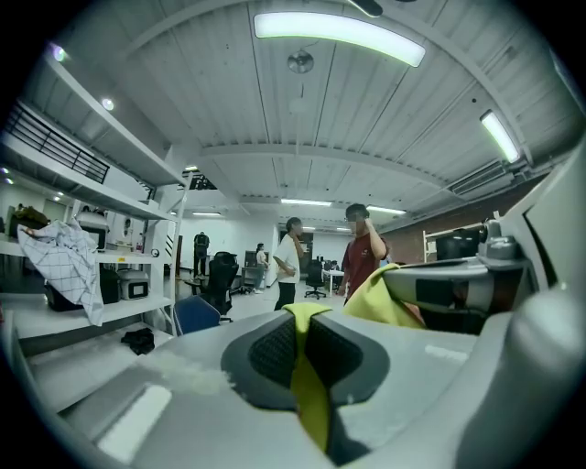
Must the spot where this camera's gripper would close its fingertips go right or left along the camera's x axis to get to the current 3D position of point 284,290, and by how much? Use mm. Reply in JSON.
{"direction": "left", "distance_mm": 176}

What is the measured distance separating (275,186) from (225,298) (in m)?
2.623

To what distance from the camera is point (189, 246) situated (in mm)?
4394

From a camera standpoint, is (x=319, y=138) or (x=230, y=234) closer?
(x=319, y=138)

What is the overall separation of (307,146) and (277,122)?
0.572m

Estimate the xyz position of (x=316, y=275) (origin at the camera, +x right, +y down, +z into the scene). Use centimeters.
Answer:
(56.9, 108.9, 408.6)

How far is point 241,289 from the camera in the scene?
11.704 ft

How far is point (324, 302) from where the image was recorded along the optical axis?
11.224ft

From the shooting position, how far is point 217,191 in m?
3.783

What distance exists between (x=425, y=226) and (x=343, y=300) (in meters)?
3.482

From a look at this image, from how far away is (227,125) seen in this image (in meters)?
1.482

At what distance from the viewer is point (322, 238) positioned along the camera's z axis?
5.325 meters

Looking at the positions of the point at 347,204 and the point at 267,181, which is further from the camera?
the point at 347,204

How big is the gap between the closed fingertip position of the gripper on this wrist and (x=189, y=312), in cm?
98.8

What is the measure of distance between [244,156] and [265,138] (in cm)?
43.7

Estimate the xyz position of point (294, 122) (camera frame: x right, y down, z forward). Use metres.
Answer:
(-0.041, -1.527, 1.485)

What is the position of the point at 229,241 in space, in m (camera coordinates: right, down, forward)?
(-2.367, 0.071, 4.516)

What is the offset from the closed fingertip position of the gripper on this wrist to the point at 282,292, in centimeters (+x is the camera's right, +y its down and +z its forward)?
(-20.1, 63.3, 159.5)

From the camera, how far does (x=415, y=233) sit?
3.874m

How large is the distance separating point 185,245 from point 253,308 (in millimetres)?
3890

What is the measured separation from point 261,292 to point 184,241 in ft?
11.671

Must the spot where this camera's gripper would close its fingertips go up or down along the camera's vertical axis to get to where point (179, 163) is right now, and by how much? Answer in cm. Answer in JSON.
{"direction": "up", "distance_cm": 111.2}

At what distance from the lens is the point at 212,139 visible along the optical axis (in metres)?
1.695

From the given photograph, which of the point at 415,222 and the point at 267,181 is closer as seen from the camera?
the point at 267,181

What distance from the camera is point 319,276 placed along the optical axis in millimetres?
4075

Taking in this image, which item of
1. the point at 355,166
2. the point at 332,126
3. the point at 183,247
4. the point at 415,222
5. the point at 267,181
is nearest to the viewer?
the point at 332,126

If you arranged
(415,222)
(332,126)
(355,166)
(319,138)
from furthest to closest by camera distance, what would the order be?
(415,222), (355,166), (319,138), (332,126)
